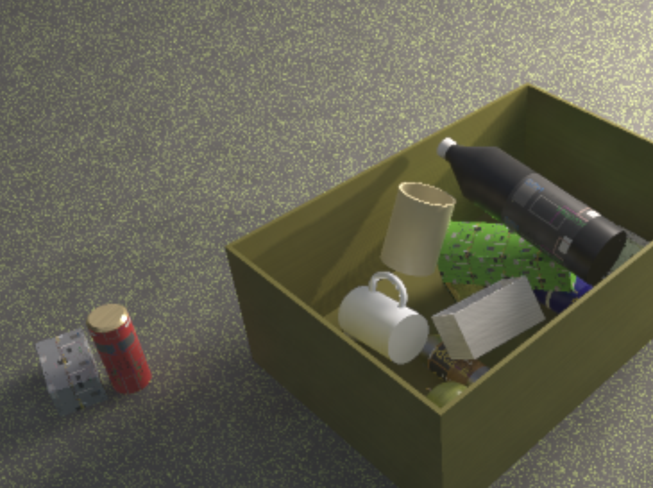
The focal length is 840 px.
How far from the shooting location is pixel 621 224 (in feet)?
4.452

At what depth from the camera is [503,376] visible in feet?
3.069

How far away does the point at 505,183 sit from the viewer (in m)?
1.155

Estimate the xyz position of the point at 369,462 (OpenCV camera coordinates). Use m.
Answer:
(0.056, 0.288, 1.109)

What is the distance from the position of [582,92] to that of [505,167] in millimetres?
716

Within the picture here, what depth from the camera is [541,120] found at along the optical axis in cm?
140.1

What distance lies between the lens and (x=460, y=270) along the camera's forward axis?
4.119ft

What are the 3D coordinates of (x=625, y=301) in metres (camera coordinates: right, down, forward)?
(0.394, 0.075, 1.072)

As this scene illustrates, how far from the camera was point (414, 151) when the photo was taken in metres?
1.281

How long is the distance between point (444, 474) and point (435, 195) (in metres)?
0.434

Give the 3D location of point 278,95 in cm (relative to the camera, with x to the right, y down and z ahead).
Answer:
(-9.8, -31.8, 186.9)

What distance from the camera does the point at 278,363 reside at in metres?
1.198

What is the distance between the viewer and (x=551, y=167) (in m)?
1.432

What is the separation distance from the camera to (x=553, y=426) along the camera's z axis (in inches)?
43.57
